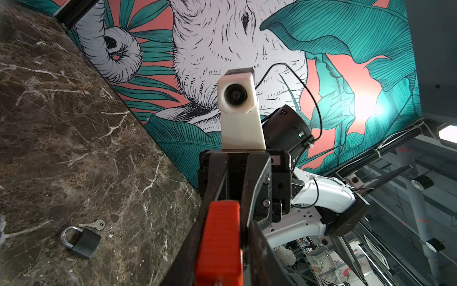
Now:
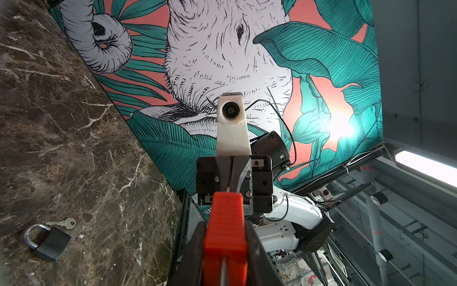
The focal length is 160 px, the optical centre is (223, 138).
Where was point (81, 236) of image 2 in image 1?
[111, 235]
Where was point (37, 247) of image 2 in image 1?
[72, 246]
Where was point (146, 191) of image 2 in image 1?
[167, 190]
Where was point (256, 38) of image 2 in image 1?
[263, 23]
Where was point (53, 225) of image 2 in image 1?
[85, 227]
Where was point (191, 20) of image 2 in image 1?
[194, 17]
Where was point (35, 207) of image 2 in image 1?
[68, 211]
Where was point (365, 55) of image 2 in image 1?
[392, 21]
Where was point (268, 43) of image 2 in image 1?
[276, 27]
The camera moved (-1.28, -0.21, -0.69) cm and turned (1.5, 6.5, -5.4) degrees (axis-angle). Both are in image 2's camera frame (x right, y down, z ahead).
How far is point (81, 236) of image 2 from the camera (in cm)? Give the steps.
Same point in image 1: (111, 235)
Lens distortion: small, but non-square pixels can throw off triangulation
Depth by eye: about 26.2 cm
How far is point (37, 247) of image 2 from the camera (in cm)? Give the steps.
Same point in image 1: (72, 246)
Lens distortion: small, but non-square pixels can throw off triangulation
Depth by eye: about 20.3 cm
